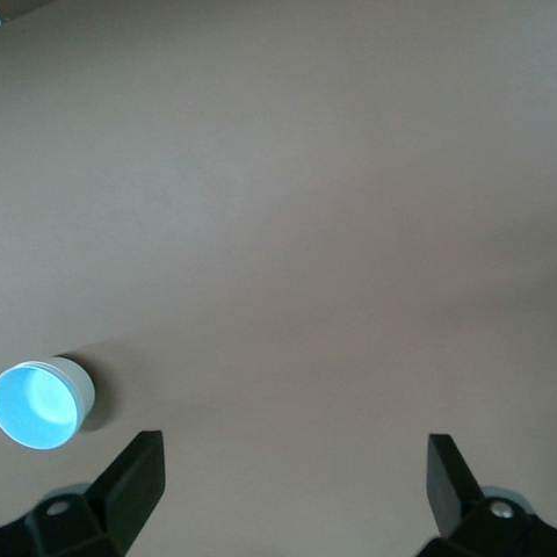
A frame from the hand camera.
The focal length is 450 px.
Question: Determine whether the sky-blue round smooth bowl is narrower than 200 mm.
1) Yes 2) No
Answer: 1)

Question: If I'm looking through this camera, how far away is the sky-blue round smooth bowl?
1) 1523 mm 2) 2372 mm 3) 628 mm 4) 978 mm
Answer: 3)

